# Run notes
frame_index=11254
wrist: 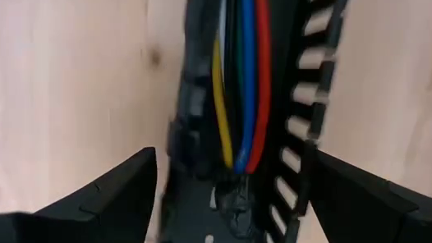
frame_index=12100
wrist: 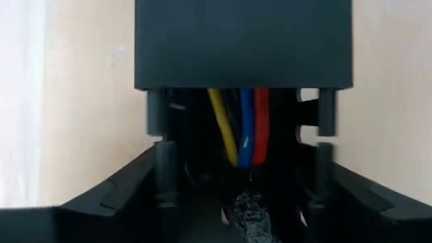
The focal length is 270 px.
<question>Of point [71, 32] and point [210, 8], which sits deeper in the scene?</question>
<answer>point [71, 32]</answer>
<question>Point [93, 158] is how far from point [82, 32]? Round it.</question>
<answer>~2 in</answer>
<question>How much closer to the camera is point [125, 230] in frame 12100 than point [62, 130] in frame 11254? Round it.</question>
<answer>3 in</answer>
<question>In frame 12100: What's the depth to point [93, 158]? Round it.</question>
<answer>~4 in</answer>
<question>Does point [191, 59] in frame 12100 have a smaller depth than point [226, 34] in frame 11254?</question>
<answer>yes</answer>
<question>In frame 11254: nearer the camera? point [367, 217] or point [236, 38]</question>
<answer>point [367, 217]</answer>
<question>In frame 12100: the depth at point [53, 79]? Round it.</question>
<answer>~4 in</answer>
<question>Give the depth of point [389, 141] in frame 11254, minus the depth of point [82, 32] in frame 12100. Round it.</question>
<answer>2 in</answer>
